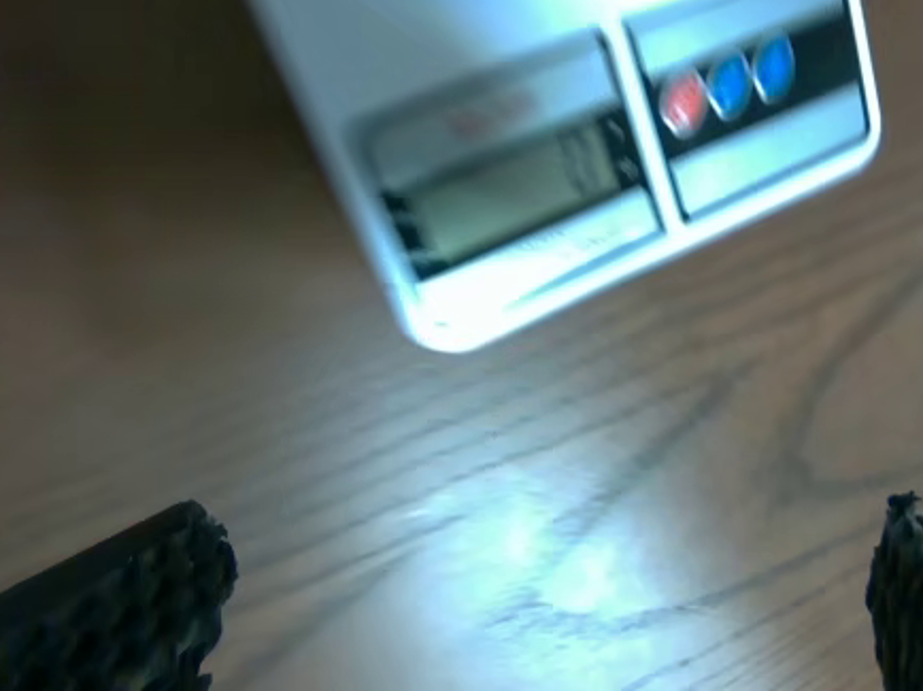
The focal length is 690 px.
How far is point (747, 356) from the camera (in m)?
0.22
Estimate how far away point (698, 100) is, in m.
0.19
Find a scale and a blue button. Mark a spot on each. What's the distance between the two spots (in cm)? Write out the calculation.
Scale: at (583, 88), depth: about 17.5 cm
Blue button: at (777, 52), depth: about 19.0 cm
Gap in the image plane: about 5.6 cm
Depth gap = 19.0 - 17.5 = 1.5 cm
Distance = sqrt(gap in the image plane^2 + depth gap^2) = sqrt(5.6^2 + 1.5^2) = 5.8 cm
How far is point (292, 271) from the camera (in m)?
0.18
